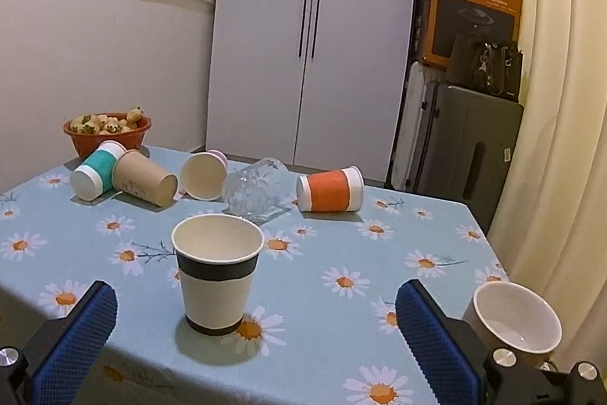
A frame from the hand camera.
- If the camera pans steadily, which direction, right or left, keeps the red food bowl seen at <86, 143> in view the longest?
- left
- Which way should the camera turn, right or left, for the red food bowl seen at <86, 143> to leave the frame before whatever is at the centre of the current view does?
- right
